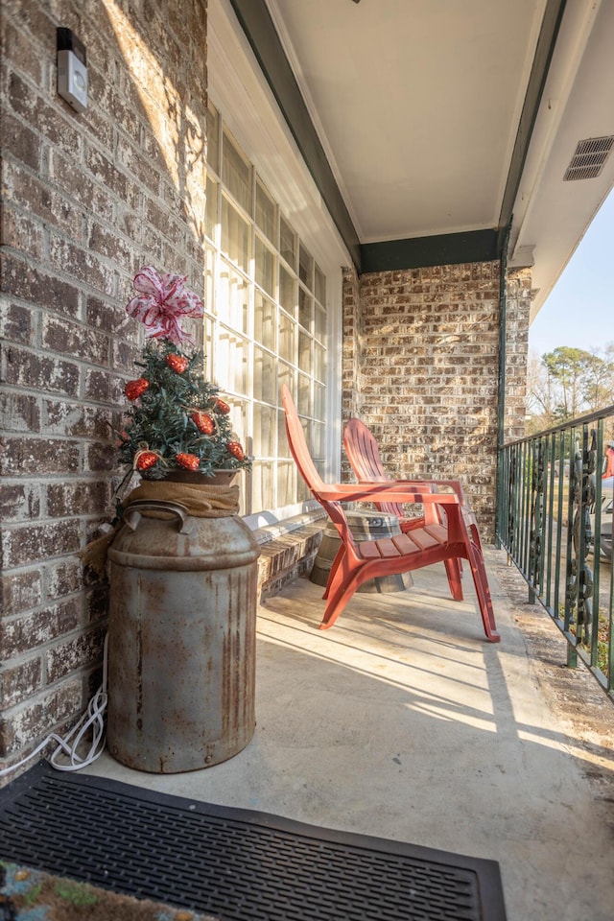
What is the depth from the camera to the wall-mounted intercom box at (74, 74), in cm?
126.1
